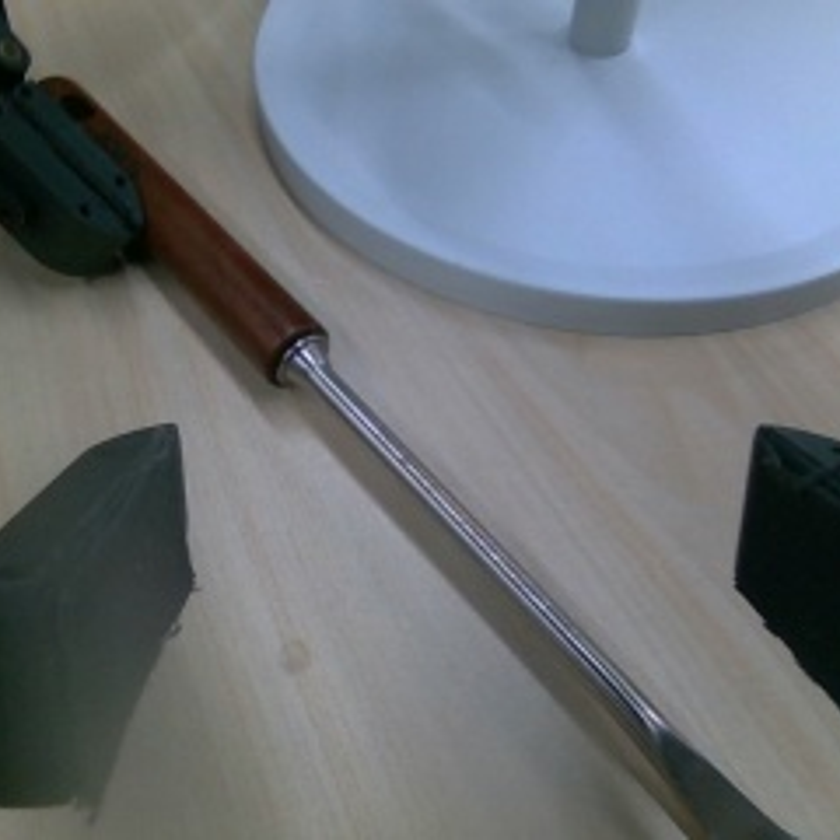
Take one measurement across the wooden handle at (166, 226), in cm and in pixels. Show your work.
Actual span ≈ 1.5 cm
Opposite edges: (147, 246), (192, 201)
Span in pixels = √((192 - 147)² + (246 - 201)²) = 64 px
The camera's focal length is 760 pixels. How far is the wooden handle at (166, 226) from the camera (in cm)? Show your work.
Distance = focal length · actual span / span in pixels = 760 · 1.5 / 64 = 17.8 cm
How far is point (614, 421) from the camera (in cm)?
16.5
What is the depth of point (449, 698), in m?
0.136
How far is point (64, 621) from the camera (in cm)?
6.6
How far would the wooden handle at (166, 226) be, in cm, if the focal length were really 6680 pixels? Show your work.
Distance = focal length · actual span / span in pixels = 6680 · 1.5 / 64 = 156.6 cm
